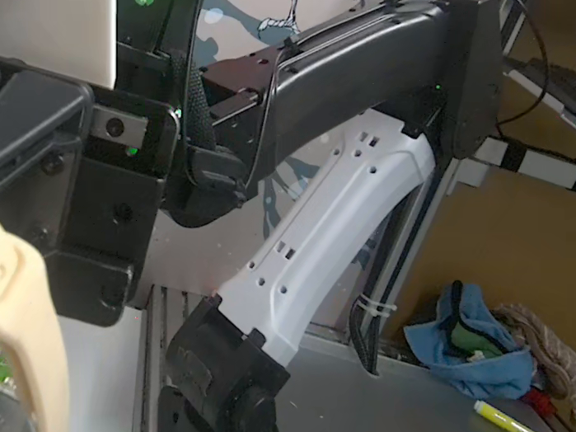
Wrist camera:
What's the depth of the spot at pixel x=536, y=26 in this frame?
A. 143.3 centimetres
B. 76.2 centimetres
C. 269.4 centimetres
B
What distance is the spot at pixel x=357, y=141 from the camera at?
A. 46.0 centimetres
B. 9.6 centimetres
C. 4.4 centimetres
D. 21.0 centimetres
A
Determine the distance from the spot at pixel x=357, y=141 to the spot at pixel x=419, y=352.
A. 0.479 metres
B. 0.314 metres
A
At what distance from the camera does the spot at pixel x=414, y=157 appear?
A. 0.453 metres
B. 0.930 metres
A
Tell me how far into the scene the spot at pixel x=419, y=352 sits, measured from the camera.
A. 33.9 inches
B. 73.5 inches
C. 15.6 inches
A
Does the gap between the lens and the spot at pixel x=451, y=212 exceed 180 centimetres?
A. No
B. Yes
A
